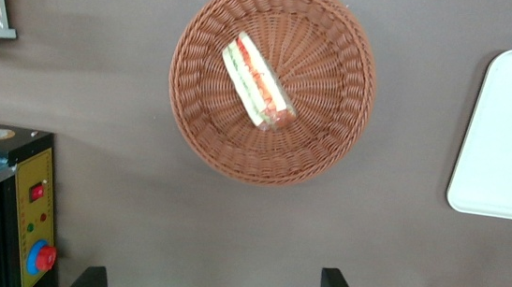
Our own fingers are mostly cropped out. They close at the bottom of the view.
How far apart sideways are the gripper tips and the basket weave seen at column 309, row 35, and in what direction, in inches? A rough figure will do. Close to 4 inches to the right.
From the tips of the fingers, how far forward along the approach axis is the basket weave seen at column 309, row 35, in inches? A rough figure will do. Around 16 inches forward.
